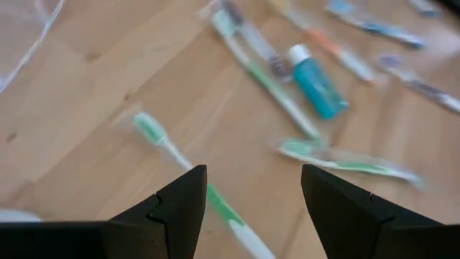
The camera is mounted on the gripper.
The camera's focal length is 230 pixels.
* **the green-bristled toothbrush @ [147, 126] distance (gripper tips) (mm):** 125
